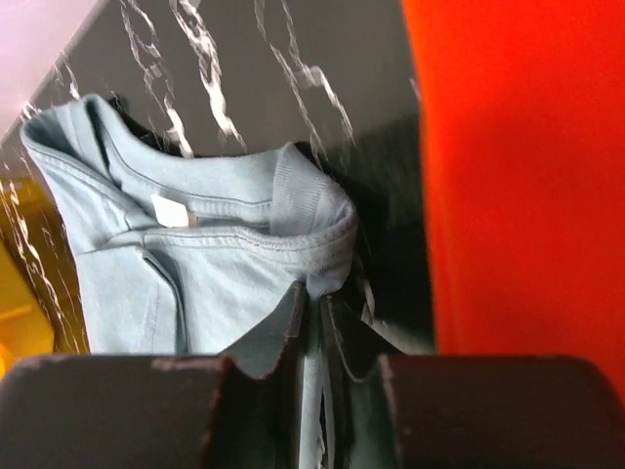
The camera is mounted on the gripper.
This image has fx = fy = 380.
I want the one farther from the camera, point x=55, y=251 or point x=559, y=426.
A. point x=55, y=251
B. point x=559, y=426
A.
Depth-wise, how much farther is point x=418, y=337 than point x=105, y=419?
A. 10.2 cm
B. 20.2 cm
A.
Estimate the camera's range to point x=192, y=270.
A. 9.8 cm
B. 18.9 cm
B.
